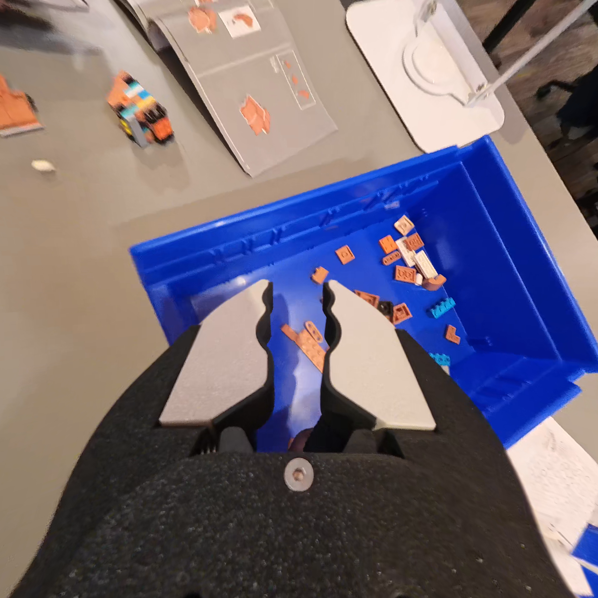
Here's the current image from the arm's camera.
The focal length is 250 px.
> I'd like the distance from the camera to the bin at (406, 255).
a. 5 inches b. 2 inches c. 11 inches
c
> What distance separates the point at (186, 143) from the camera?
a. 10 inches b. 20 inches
a
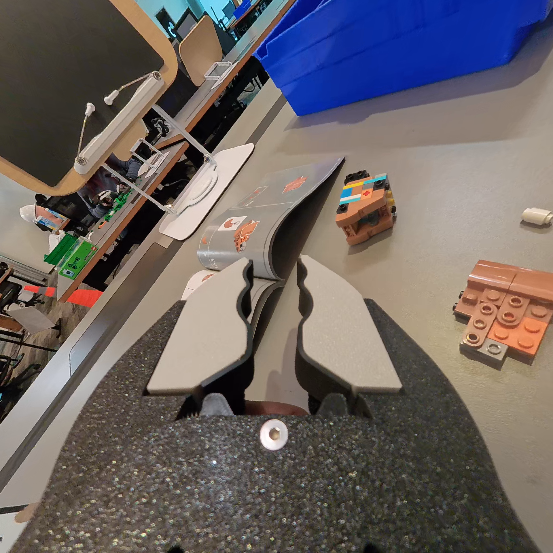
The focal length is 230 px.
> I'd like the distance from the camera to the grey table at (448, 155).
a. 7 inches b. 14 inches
a
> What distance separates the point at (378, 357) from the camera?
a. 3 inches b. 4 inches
a
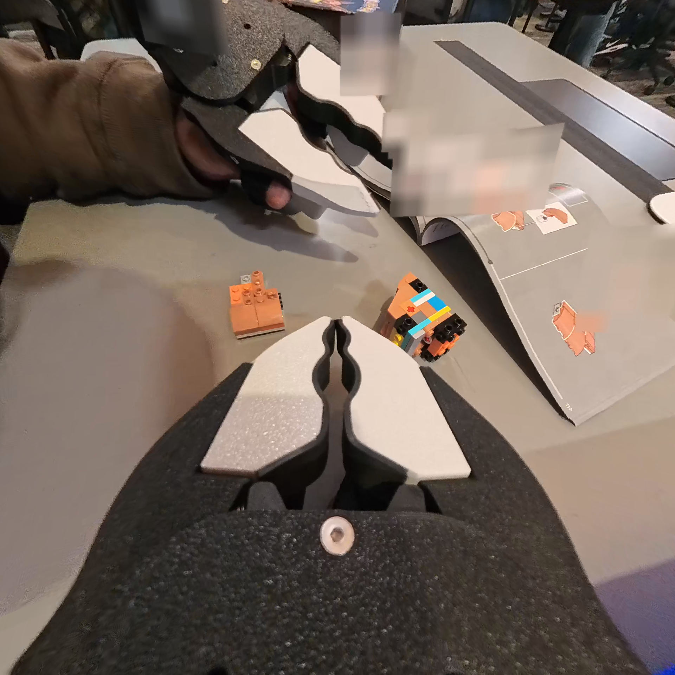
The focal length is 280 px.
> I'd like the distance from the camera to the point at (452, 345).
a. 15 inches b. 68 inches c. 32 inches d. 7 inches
d
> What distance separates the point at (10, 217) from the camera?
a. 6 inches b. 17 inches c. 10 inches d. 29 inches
c
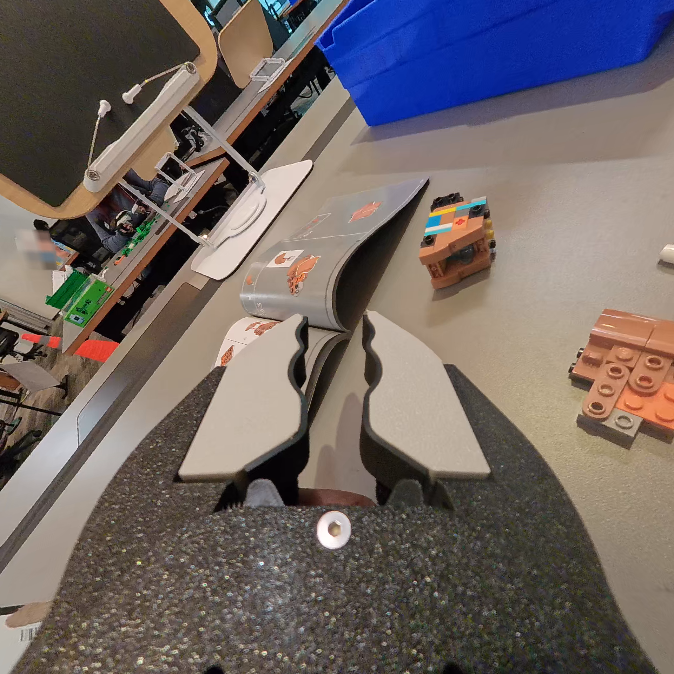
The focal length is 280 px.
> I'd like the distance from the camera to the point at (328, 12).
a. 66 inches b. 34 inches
a
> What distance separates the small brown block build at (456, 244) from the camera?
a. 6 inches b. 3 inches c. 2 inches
a
